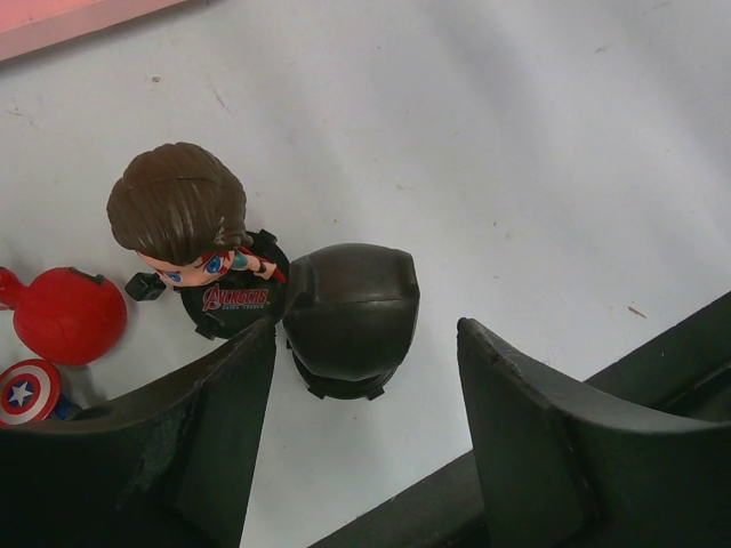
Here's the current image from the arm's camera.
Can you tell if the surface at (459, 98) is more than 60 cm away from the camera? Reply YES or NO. NO.
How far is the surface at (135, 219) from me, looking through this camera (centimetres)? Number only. 13.4
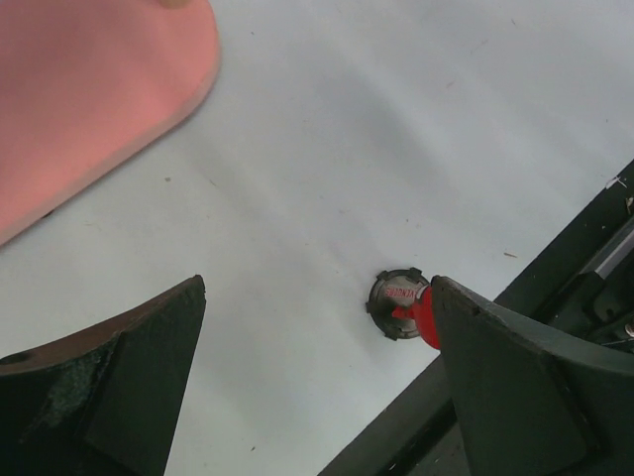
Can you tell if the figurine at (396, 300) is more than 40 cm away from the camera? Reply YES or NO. NO.
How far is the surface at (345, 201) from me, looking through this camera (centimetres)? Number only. 32.5
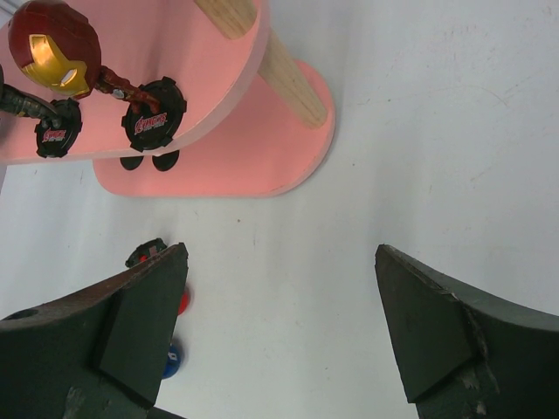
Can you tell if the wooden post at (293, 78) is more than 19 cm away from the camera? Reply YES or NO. YES.
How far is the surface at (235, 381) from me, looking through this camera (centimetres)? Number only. 39.9
